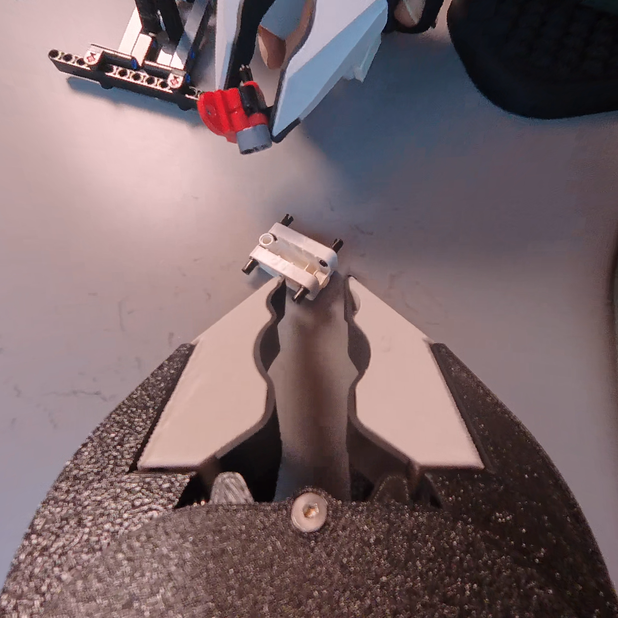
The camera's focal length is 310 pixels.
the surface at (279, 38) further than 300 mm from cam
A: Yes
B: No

B

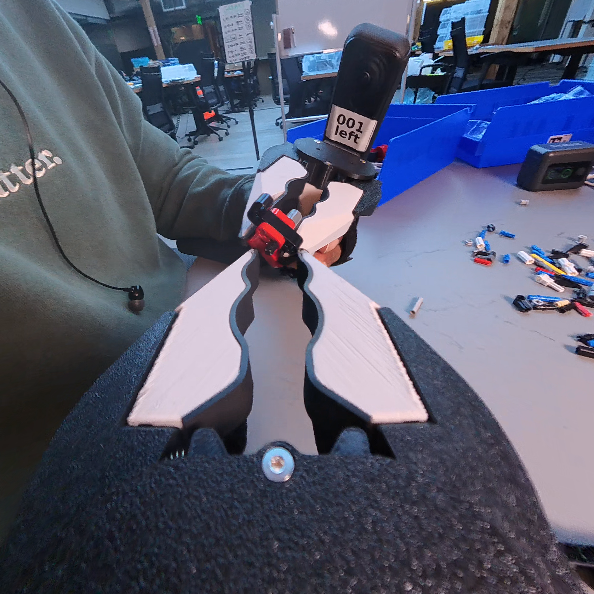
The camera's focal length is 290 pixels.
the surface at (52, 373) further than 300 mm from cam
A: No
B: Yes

A

